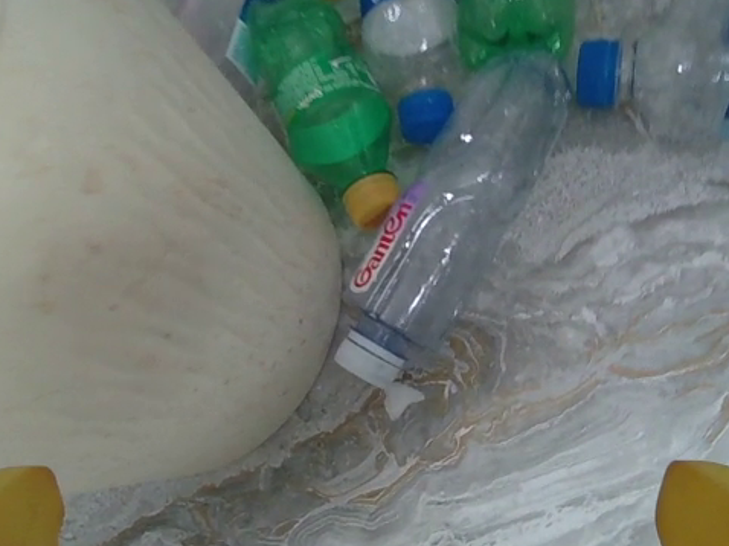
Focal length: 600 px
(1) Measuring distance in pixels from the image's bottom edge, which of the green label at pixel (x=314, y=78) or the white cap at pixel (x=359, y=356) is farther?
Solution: the green label
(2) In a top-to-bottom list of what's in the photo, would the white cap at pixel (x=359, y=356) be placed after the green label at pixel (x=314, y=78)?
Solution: yes
